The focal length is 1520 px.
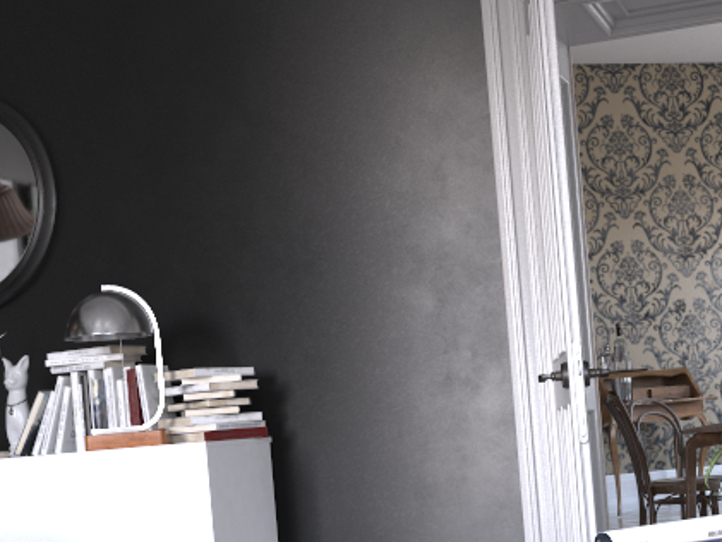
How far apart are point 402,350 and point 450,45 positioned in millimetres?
1138

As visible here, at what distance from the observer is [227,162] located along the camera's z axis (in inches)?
236

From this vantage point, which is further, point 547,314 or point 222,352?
point 222,352

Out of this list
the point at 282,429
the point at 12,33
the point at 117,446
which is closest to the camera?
the point at 117,446

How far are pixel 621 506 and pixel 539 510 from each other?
7776 mm

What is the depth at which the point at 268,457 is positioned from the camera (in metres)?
5.72

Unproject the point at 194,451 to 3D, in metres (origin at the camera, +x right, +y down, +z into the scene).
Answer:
(-0.58, 0.63, 5.25)

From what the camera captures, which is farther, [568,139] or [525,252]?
[568,139]

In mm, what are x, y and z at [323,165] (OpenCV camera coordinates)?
(-142, -395, 5868)

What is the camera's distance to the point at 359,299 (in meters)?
5.78

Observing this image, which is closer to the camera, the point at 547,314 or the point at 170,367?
the point at 547,314

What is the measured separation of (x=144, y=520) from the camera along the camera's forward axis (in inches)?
208

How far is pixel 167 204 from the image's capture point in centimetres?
608

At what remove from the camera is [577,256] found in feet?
20.1

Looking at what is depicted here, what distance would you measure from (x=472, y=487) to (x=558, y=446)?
1.18ft

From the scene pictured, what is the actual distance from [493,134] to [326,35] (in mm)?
777

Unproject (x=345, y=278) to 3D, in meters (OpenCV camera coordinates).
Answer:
(-0.06, 0.03, 5.80)

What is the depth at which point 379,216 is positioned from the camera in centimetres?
577

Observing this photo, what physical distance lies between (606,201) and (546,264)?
807cm

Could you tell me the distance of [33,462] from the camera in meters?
5.46

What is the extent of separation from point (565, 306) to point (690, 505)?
3.10 m

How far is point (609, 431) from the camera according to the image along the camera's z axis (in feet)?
40.4

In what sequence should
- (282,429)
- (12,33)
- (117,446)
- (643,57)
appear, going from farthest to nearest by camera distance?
1. (643,57)
2. (12,33)
3. (282,429)
4. (117,446)
